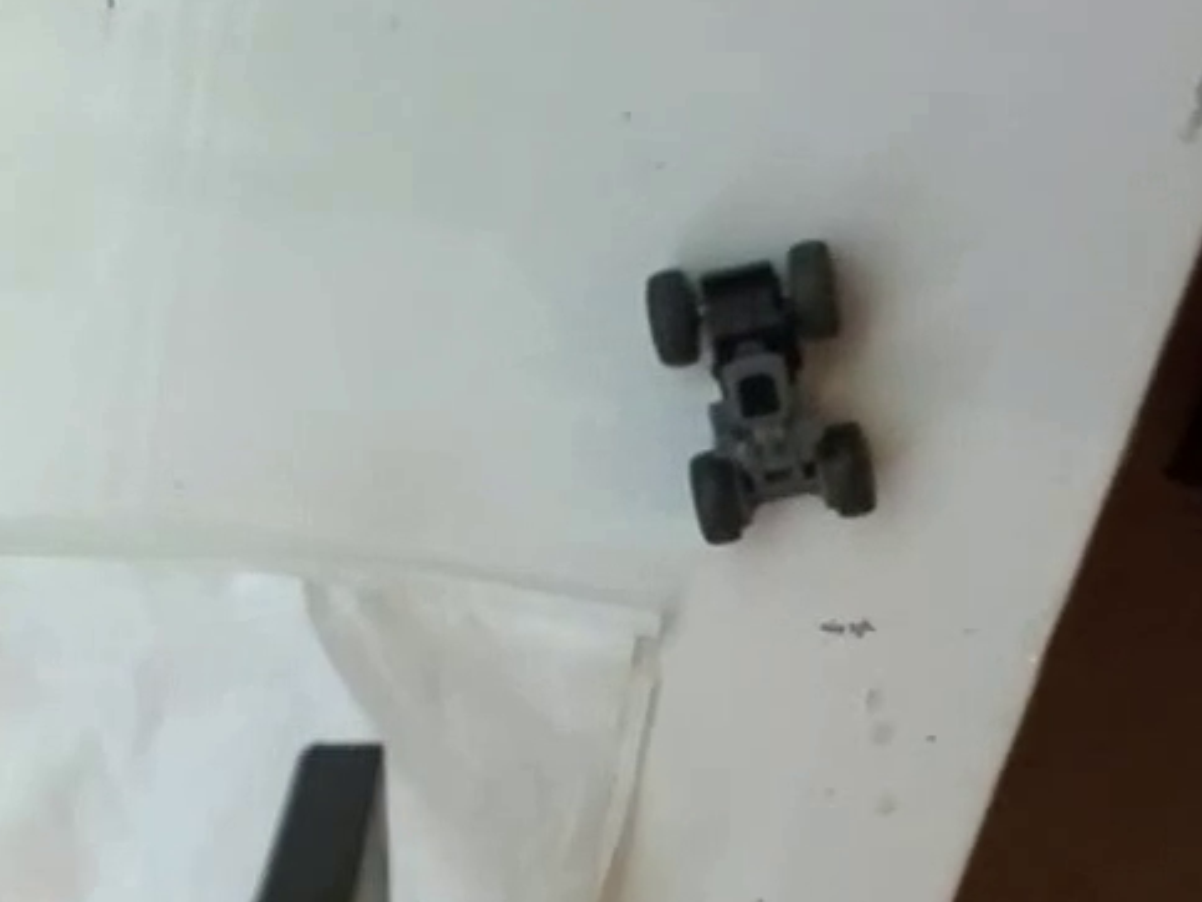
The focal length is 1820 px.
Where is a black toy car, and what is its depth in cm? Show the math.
Location: (736, 316)
Endpoints: (736, 266), (781, 495)
Apparent size = sqrt((781 - 736)^2 + (495 - 266)^2) = 233 px
Real size ≈ 3.2 cm
Depth = focal length * real size / apparent size = 1820 * 3.2 / 233 = 25.0 cm
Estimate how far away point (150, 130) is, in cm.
24.7
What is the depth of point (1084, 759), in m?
1.055
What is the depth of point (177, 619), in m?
0.267
